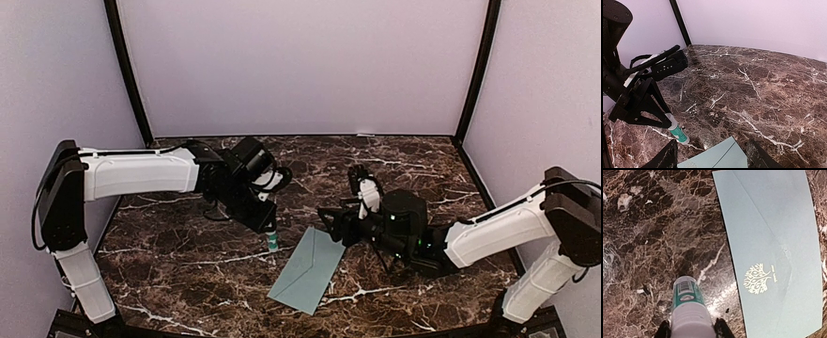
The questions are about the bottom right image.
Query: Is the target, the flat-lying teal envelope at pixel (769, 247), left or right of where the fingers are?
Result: right
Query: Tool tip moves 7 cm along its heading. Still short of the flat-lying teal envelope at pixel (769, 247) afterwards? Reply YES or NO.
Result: YES
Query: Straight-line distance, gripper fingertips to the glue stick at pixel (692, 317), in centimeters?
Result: 1.1
